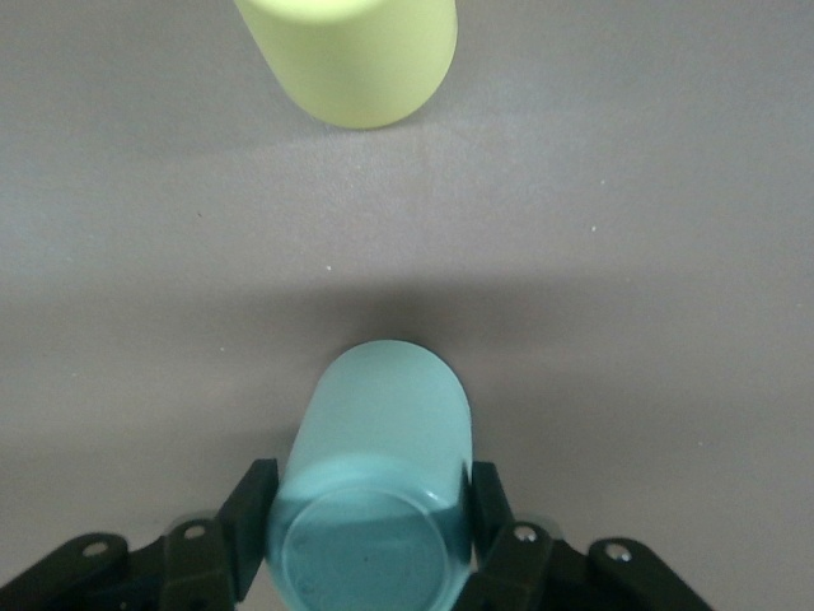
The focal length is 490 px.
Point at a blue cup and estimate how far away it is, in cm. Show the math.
Location: (369, 527)
Opposite edges: (284, 476), (467, 476)
Size in the image = 467 - 284 = 183 px
Actual size: about 5.1 cm
Distance from the camera = focal length * actual size / size in the image = 490 * 5.1 / 183 = 13.7 cm
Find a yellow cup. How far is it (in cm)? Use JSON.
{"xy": [358, 63], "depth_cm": 14.3}
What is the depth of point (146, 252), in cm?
20.7
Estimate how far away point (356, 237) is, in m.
0.204
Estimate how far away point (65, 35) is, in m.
0.196
